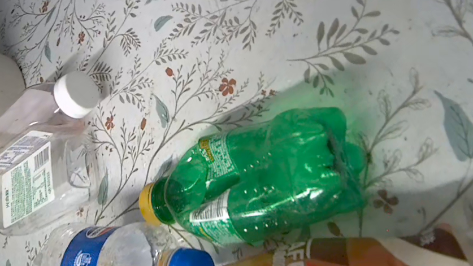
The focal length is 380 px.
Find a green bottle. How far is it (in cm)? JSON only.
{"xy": [266, 179], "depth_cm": 20.7}
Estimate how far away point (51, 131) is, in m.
0.355
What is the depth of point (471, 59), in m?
0.198
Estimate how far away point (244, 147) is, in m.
0.230
